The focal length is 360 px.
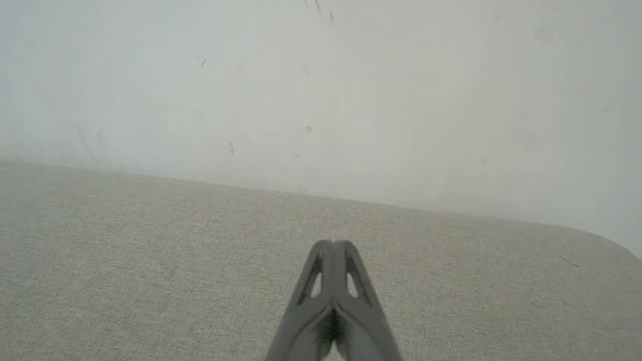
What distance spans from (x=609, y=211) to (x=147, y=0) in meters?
0.74

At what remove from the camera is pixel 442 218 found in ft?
1.40

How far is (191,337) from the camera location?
0.25m

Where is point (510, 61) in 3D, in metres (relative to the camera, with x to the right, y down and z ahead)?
(0.242, -0.152, 0.455)

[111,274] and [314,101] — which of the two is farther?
[314,101]

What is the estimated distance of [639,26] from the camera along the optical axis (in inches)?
16.17

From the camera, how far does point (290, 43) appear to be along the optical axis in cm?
49.1

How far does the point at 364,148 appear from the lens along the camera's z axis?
0.55 metres

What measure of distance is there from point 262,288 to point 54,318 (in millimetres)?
151

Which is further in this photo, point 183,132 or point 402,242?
point 183,132

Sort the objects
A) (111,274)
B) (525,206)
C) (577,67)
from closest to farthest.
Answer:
(111,274)
(577,67)
(525,206)

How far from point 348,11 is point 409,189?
0.27 meters

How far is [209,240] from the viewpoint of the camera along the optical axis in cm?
34.9

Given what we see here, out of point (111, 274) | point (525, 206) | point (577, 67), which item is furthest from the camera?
point (525, 206)

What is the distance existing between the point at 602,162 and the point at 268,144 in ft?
1.63

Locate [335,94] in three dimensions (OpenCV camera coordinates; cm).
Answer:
(2.0, -12.0, 51.5)

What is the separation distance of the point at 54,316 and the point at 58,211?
16.1cm

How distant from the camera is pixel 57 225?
0.36m

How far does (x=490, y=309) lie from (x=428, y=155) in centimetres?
28.4

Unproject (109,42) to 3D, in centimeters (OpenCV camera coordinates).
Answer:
(-30.5, -19.8, 53.3)

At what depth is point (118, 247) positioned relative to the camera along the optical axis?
329 millimetres

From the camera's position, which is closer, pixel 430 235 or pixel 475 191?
pixel 430 235

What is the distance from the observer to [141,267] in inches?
12.12
